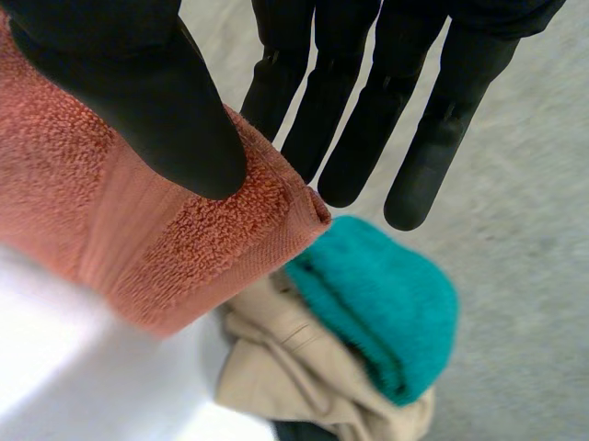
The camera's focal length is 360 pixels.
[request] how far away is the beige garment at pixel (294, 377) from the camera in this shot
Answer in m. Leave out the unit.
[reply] 0.332
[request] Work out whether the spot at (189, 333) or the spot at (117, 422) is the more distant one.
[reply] spot at (189, 333)
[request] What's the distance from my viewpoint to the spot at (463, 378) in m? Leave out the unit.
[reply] 0.727
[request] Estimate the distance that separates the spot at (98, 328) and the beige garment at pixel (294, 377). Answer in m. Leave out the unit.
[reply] 0.184
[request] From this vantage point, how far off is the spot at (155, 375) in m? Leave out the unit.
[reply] 0.333
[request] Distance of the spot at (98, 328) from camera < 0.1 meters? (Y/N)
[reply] N
